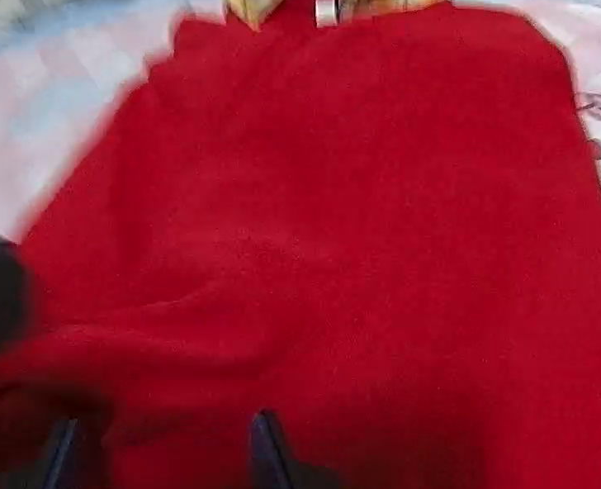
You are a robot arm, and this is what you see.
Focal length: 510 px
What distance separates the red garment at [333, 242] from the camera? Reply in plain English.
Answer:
Around 0.171 meters.
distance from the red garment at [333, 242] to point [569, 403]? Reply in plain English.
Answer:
approx 0.092 meters
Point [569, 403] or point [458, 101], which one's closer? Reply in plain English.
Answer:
The nearer one is point [569, 403].
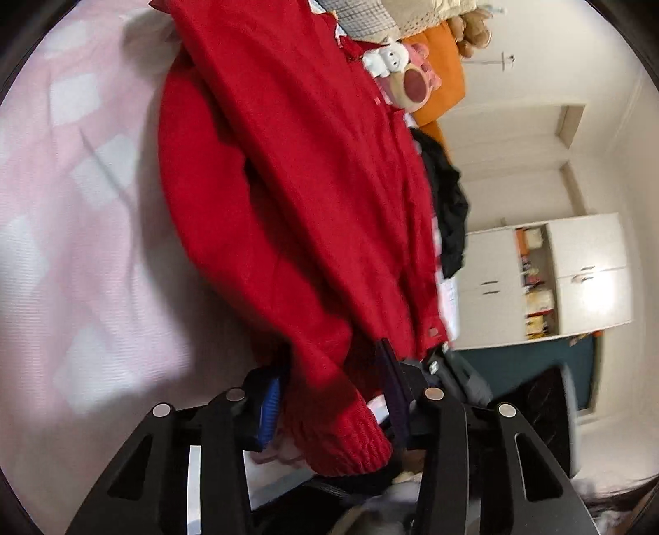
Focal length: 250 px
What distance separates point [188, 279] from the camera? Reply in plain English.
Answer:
Around 0.117 meters.
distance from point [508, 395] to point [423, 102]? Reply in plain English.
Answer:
approx 1.064 meters
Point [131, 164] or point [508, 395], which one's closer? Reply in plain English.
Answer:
The nearer one is point [131, 164].
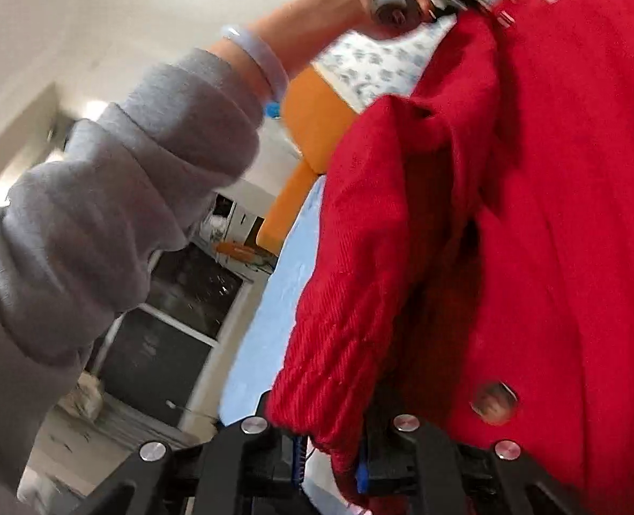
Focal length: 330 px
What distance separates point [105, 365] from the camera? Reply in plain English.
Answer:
Around 2.352 meters.
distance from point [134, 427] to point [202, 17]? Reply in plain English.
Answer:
approx 2.926 meters
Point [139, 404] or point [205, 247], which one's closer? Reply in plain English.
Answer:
The nearer one is point [139, 404].
